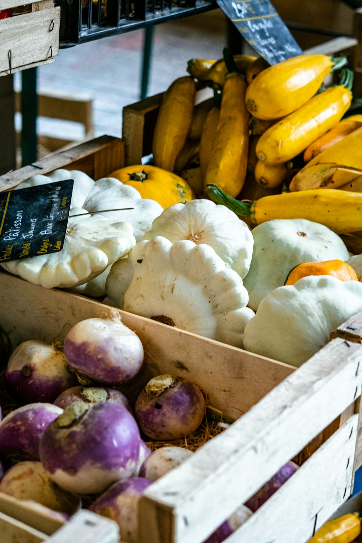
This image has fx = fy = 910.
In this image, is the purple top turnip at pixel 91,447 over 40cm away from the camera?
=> Yep.
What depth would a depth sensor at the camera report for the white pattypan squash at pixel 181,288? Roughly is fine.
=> 92cm.
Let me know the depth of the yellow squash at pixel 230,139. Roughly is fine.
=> 118cm.
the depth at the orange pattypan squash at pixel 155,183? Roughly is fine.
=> 115cm.
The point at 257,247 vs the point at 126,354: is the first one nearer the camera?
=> Nope.
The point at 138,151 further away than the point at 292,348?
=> Yep.
